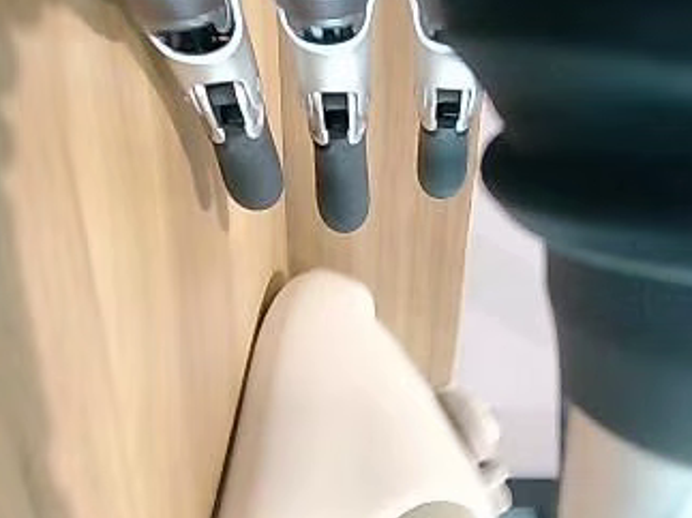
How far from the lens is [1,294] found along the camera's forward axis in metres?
0.07

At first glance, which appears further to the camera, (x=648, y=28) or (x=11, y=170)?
(x=11, y=170)

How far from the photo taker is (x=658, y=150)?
0.05 meters

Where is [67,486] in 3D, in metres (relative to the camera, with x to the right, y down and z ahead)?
(-0.033, 0.027, 0.078)

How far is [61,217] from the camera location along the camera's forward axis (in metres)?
0.08

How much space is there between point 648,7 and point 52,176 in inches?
2.44

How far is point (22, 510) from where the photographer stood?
0.227 ft

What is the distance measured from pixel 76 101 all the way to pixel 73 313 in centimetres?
2.5

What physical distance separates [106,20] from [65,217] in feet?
0.08

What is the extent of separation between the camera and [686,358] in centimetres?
5.5

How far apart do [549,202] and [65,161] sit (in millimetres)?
54

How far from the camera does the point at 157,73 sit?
0.10m

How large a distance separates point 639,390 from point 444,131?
8.9cm

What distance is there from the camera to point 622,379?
6.1cm

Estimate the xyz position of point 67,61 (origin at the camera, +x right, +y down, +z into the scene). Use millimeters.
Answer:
(-31, -22, 77)

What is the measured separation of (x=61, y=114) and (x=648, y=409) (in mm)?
70

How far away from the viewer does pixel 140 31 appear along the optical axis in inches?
3.57

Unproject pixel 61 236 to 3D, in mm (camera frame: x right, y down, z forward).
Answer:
(-33, -2, 77)

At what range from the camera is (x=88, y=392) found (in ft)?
0.27
